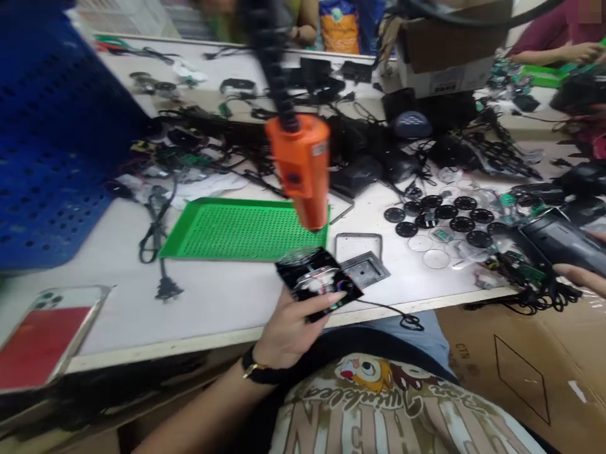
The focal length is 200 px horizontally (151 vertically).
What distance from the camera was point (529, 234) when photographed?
17.5 centimetres

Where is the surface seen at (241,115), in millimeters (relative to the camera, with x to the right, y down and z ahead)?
(-147, -375, 600)

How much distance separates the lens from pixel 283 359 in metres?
0.241

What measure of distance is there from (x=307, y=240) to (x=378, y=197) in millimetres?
200

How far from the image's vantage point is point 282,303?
0.269 metres

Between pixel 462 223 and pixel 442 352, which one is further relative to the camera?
pixel 442 352

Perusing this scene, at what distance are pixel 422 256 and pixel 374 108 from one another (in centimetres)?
65.6

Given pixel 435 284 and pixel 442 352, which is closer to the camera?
pixel 435 284

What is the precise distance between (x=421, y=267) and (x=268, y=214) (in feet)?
1.057

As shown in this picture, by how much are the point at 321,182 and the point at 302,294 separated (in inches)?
7.23

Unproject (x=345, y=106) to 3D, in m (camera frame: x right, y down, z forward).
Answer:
(0.124, -0.484, 0.614)

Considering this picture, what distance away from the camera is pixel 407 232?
370 mm

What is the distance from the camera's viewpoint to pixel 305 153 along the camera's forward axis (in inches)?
4.91

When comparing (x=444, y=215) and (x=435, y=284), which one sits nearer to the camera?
(x=435, y=284)

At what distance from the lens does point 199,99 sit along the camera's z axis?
2.230ft

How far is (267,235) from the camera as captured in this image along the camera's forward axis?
1.352 feet

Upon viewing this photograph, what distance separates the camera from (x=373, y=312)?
0.985ft

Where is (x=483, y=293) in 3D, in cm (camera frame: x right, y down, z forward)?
(30.8, 15.7, 27.9)

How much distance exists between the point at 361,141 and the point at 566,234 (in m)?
0.428

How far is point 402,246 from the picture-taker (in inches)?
13.88

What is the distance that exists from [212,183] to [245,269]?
24.9cm
